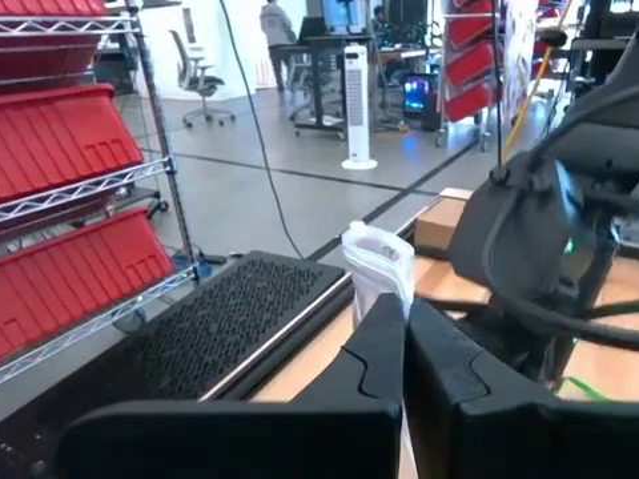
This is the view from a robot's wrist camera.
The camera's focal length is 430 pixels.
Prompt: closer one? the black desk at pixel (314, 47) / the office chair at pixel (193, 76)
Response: The black desk.

